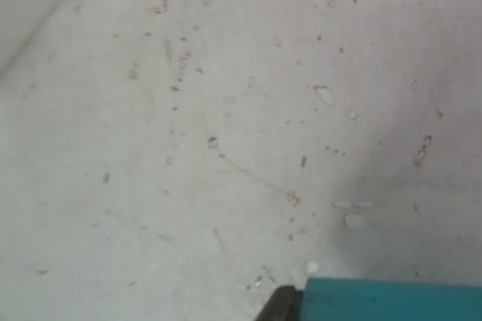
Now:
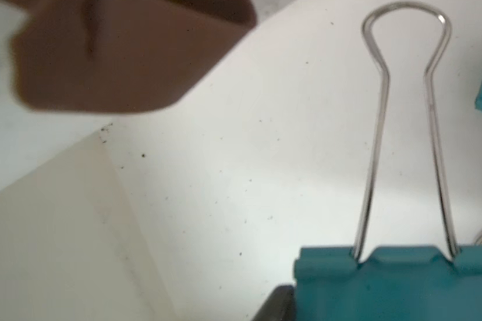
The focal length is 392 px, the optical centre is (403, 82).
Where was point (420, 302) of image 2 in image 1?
moved
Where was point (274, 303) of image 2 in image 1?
on the gripper
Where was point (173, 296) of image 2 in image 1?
out of view
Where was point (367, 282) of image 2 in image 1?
moved
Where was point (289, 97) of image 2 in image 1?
out of view
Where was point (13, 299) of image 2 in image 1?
out of view
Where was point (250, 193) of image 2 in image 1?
out of view
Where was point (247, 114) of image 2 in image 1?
out of view
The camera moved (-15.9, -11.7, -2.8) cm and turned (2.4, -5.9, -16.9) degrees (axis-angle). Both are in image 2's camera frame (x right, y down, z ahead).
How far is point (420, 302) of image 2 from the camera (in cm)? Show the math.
In image 1: it moved, so can't triangulate
Depth ≈ 8.5 cm
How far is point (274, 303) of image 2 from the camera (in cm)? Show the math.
In image 1: it moves with the camera, so can't triangulate
Depth ≈ 8.5 cm
